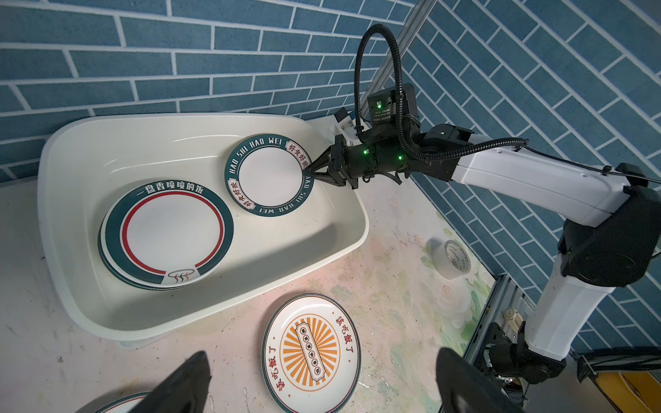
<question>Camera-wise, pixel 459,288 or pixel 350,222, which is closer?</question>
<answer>pixel 350,222</answer>
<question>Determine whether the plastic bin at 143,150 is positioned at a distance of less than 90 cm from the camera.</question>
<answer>Yes</answer>
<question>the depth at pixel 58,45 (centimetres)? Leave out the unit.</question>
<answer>28</answer>
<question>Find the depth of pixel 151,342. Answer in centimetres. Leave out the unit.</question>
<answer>33</answer>
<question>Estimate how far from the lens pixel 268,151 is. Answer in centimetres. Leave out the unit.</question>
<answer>50</answer>
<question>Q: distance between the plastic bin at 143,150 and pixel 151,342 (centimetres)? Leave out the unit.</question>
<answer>30</answer>
